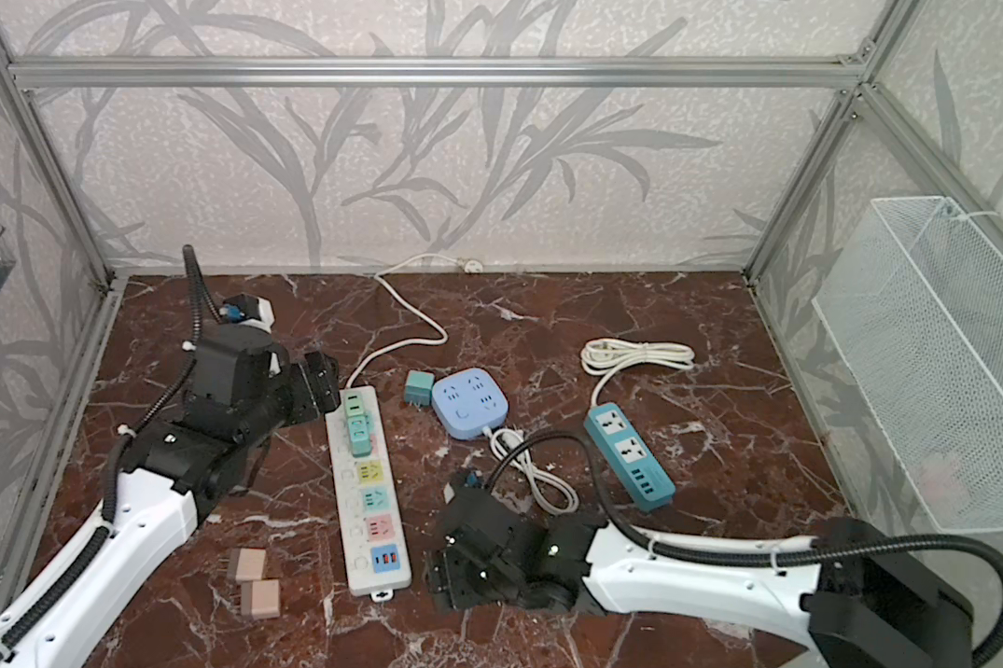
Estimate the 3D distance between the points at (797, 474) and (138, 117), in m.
1.114
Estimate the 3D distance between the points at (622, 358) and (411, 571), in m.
0.481
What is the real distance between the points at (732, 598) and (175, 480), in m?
0.429
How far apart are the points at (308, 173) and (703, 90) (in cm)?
62.3
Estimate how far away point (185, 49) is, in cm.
96.6
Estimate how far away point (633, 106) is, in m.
1.050
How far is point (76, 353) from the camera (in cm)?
119.8
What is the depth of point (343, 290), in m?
1.226
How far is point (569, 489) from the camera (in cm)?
97.2
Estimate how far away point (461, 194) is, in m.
1.173
